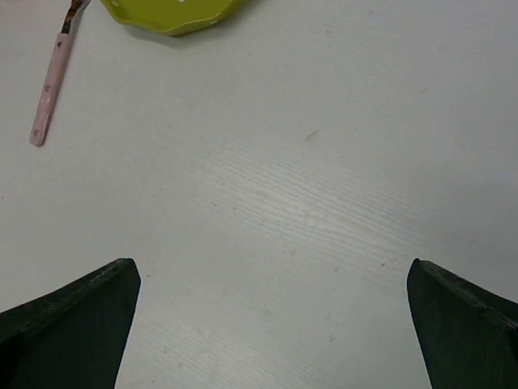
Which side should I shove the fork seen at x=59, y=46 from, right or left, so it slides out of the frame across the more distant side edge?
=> Left
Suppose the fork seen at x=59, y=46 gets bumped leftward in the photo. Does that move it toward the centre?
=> No
